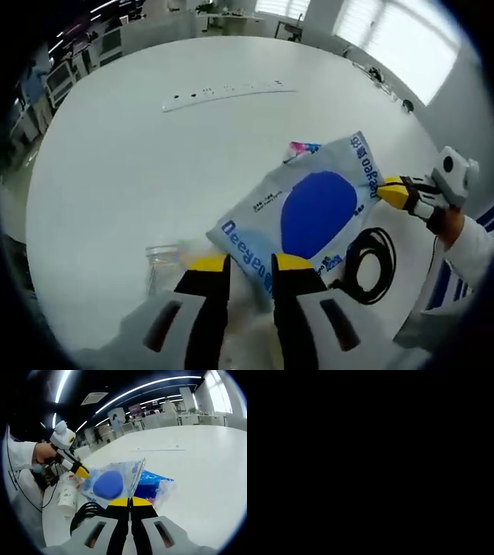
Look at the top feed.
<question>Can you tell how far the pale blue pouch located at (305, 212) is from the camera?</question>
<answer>roughly 15.2 centimeters</answer>
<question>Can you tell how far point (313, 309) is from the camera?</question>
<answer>roughly 5.0 centimeters</answer>
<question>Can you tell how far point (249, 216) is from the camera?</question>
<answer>roughly 14.2 centimeters</answer>
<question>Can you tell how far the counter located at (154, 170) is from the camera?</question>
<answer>roughly 17.8 centimeters</answer>
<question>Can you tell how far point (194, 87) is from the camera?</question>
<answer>roughly 27.2 centimeters</answer>
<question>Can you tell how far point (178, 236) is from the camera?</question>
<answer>roughly 14.9 centimeters</answer>
